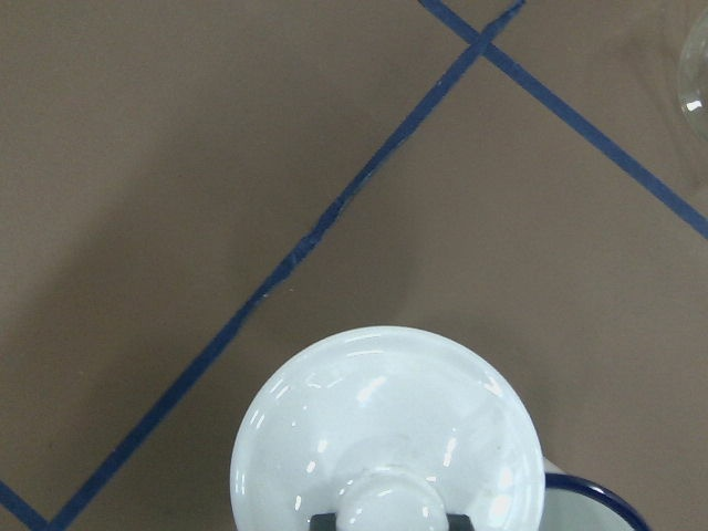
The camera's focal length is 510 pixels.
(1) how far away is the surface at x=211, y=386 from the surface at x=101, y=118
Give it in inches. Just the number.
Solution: 6.9
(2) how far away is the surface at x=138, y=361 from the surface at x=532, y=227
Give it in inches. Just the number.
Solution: 9.8
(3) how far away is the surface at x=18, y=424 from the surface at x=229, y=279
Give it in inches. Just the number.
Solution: 5.9
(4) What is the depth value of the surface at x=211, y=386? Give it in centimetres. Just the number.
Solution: 30.3
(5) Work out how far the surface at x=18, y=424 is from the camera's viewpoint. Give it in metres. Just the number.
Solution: 0.299
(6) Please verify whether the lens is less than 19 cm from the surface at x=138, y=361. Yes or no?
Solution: No.
